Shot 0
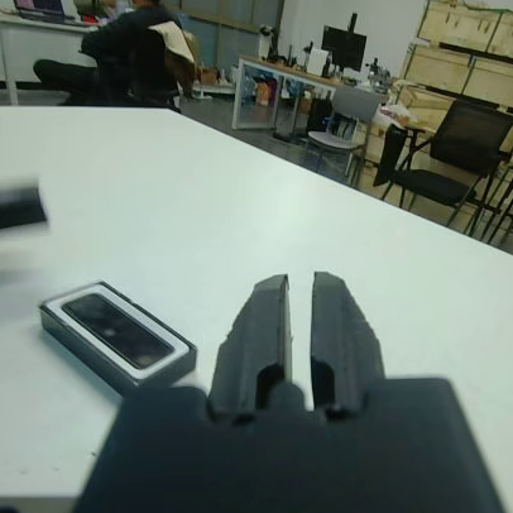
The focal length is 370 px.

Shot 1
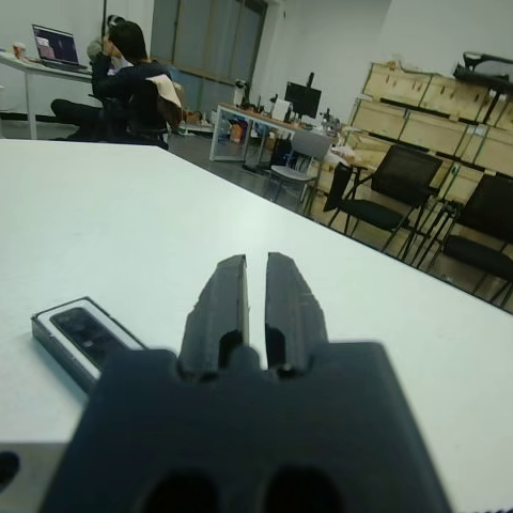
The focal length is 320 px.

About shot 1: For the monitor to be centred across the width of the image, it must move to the right.
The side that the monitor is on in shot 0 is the right.
